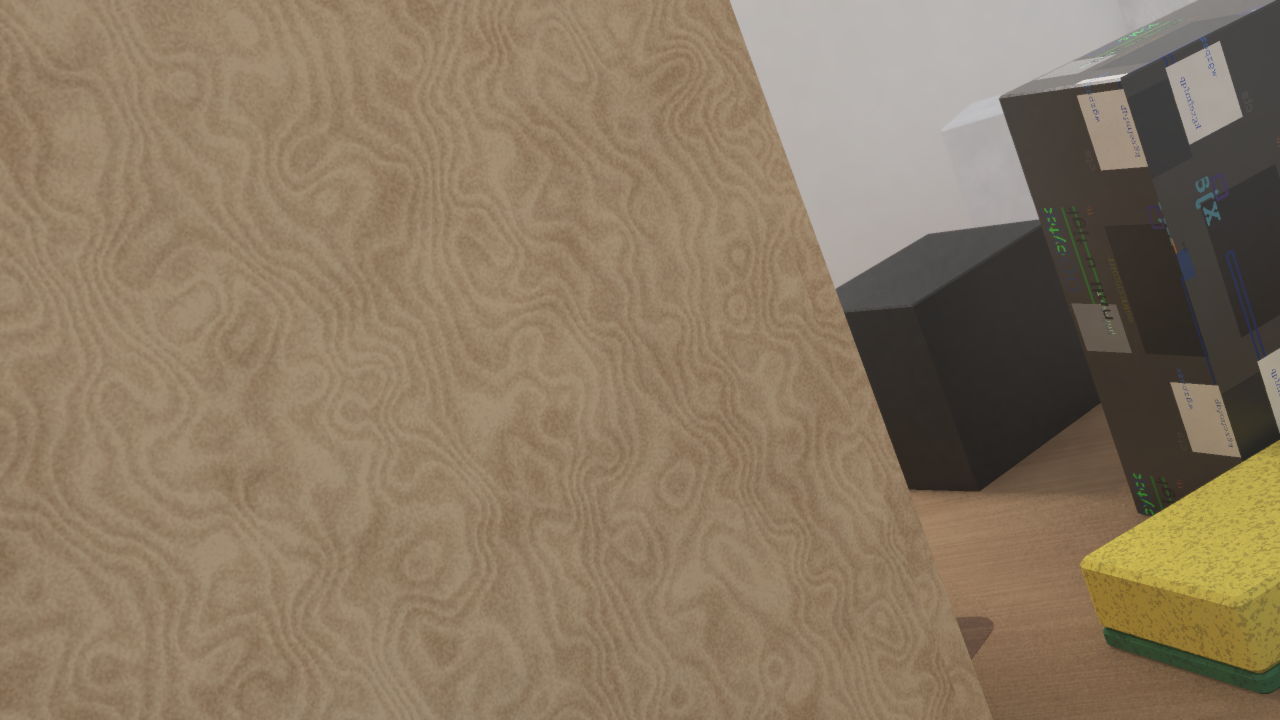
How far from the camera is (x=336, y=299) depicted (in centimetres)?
33.6

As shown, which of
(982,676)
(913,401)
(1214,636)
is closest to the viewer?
(1214,636)

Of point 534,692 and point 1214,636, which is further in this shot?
point 1214,636

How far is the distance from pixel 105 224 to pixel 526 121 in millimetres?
92

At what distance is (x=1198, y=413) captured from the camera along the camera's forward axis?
0.582m

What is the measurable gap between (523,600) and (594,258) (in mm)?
72

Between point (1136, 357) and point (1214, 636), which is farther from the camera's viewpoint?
point (1136, 357)

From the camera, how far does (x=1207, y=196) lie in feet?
1.848

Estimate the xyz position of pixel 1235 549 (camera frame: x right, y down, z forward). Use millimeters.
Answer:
(169, 54, 511)

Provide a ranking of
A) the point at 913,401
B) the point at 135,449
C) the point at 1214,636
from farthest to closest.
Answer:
the point at 913,401 → the point at 1214,636 → the point at 135,449

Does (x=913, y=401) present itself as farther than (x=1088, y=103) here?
Yes

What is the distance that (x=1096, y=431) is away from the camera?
72.7 centimetres

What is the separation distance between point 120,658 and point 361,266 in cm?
8.4

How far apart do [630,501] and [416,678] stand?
62 millimetres

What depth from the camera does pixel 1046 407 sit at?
73.6 cm

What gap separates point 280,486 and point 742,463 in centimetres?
11.2

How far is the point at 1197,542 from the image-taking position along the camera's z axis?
0.524 m

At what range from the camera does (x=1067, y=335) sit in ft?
2.445

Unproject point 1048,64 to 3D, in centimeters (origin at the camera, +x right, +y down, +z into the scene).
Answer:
(96.1, -69.5, 422.4)

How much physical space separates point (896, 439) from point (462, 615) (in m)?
0.411

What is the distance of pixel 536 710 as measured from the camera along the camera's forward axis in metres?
0.359

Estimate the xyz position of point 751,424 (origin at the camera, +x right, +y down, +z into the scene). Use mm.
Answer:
(25, 14, 399)

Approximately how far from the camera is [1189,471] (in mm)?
599
